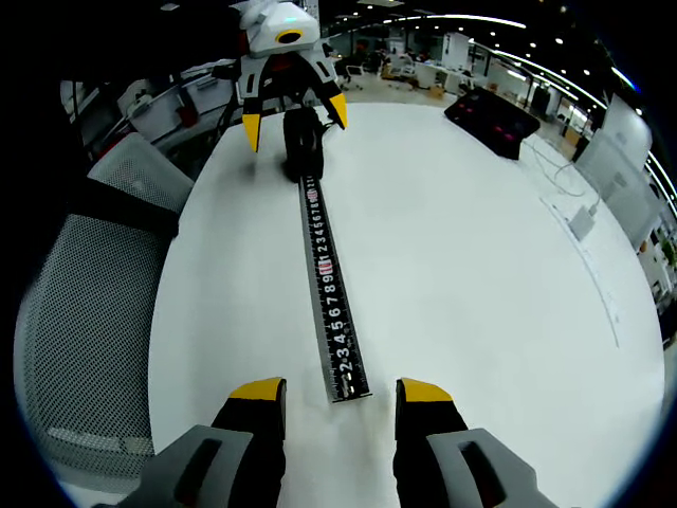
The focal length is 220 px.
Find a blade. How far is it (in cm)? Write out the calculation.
Pixel: (330, 307)
Edges: (310, 292), (343, 284)
Apparent size = sqrt((343 - 310)^2 + (292 - 284)^2) = 34 px
Real size: about 2.8 cm
Distance = focal length * real size / apparent size = 220 * 2.8 / 34 = 18.1 cm
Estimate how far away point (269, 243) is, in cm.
21.7
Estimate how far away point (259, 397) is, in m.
0.08
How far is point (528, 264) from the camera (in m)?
0.19
